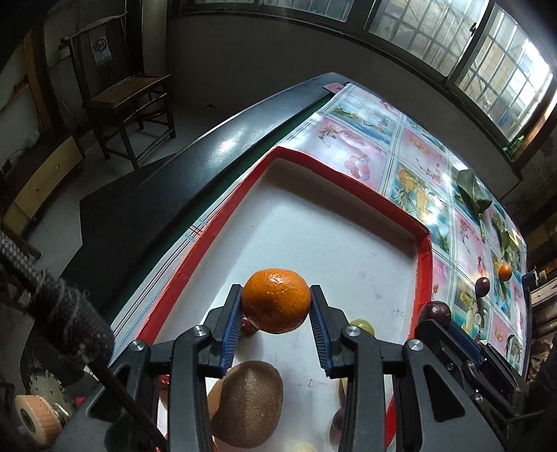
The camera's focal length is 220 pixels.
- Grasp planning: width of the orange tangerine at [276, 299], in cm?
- That'd be about 3.5 cm.
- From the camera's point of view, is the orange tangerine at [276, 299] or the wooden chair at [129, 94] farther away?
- It would be the wooden chair.
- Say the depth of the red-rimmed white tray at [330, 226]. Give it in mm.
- Its depth is about 208 mm.
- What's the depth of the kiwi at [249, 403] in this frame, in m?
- Roughly 0.092 m from the viewpoint.
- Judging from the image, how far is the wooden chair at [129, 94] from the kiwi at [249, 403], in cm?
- Just about 126.0 cm.
